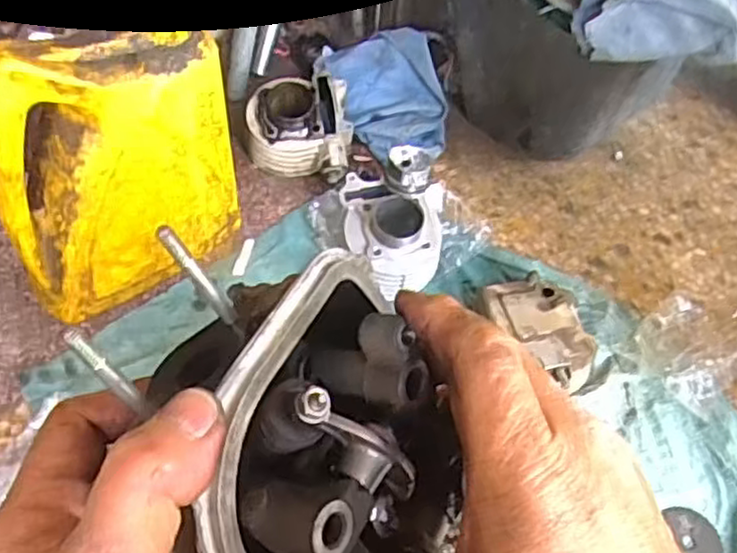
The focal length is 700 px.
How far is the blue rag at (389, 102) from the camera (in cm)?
93.2
